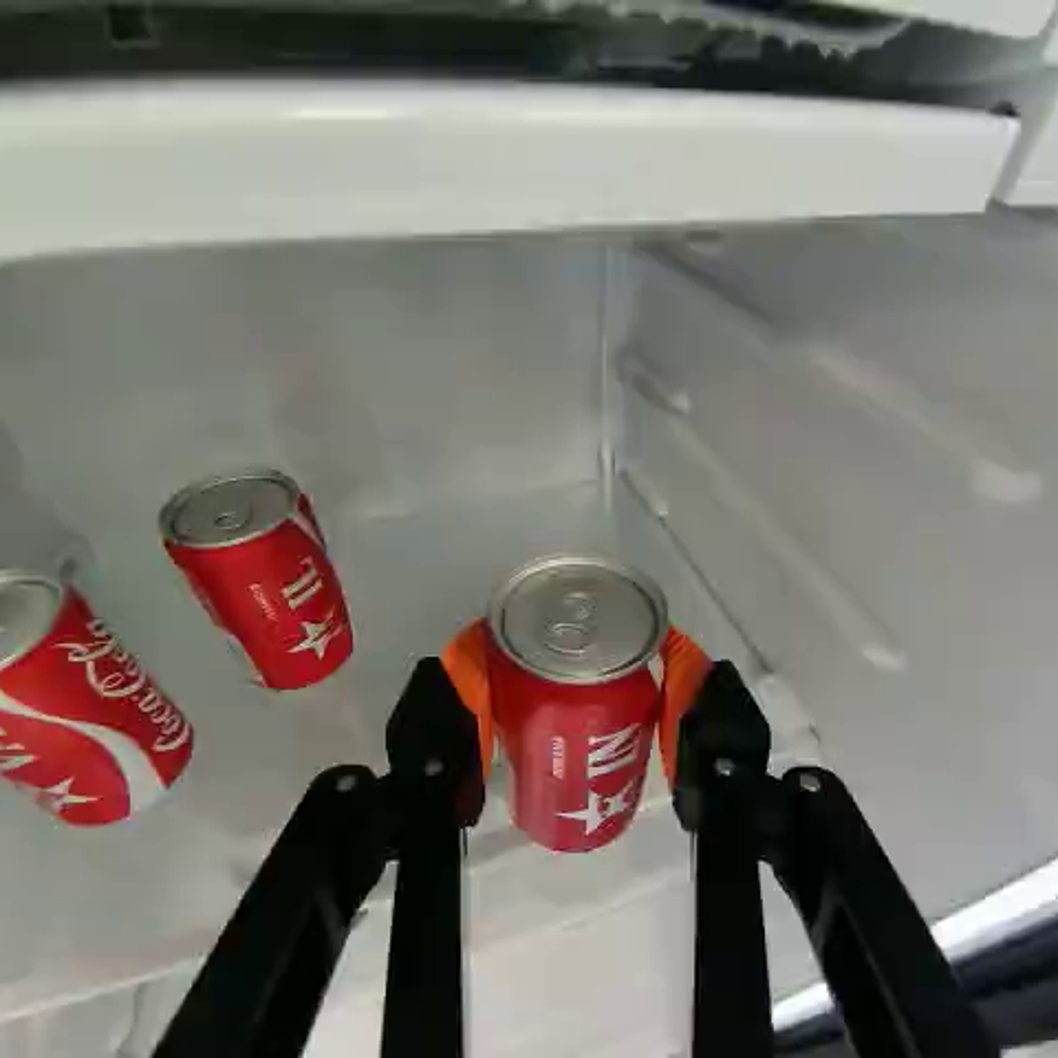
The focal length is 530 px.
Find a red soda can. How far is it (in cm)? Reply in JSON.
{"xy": [241, 534], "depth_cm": 22.3}
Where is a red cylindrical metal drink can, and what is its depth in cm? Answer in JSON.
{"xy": [578, 622], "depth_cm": 17.7}
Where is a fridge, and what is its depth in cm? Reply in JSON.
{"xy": [849, 318], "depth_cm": 19.9}
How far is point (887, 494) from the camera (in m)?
0.200
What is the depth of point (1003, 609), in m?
0.168
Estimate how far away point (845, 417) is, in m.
0.211
